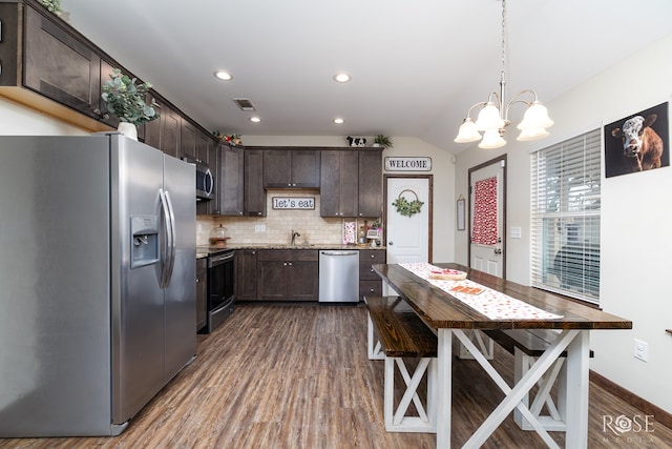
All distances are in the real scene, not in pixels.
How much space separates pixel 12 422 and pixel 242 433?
1262 millimetres

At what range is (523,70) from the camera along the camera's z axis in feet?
8.05

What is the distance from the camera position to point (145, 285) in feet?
5.90

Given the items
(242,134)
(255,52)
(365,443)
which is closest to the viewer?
(365,443)

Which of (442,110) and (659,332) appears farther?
(442,110)

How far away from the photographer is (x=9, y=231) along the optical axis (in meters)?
1.56

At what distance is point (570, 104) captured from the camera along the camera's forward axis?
2.43 metres

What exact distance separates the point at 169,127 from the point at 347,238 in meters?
2.90

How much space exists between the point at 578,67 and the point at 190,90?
3571mm

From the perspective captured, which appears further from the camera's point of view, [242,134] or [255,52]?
[242,134]

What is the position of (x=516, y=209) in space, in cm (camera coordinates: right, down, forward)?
(199, -16, 318)

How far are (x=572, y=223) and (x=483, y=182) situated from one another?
1536 millimetres

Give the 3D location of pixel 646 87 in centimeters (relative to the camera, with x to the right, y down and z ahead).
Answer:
(198, -87, 183)

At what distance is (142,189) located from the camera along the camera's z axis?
177 cm

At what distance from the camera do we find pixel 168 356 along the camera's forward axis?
2072 millimetres

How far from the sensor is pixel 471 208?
167 inches

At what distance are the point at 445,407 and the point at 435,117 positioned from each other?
3.47 metres

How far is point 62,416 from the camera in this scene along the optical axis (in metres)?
1.61

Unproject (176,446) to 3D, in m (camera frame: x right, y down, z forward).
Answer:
(-0.88, 1.22, 1.58)

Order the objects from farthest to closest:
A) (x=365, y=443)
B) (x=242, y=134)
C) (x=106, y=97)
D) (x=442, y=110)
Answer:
(x=242, y=134), (x=442, y=110), (x=106, y=97), (x=365, y=443)

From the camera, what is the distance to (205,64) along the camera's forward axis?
262cm

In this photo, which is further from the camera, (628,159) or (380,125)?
(380,125)

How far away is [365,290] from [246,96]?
9.90 feet
